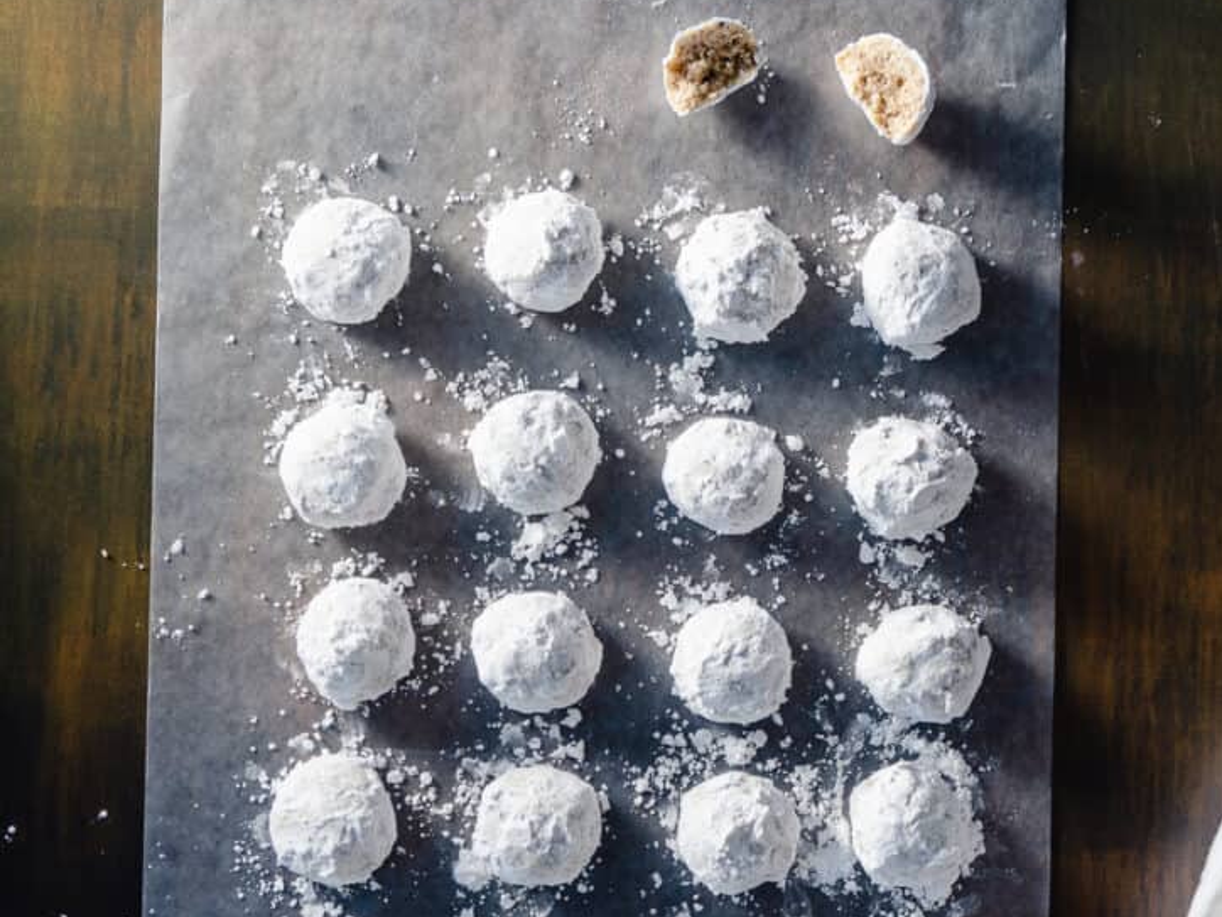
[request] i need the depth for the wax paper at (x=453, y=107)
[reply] About 61.0 centimetres
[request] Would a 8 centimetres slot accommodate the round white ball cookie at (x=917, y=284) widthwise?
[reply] Yes
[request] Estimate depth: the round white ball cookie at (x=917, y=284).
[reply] About 60.0 centimetres
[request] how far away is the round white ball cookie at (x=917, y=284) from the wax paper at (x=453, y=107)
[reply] About 13.7 centimetres
